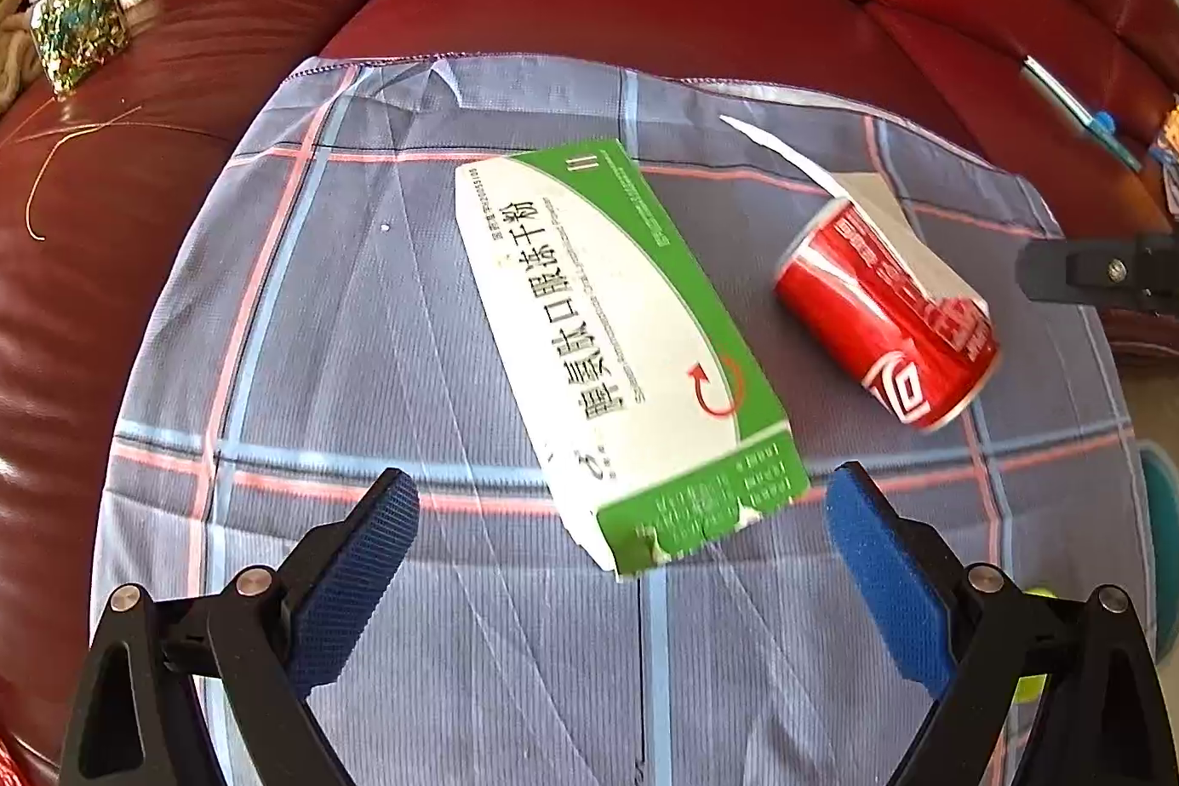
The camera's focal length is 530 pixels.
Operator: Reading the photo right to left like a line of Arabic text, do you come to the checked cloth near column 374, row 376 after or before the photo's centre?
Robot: after
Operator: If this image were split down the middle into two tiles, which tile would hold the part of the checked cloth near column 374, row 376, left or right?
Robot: left
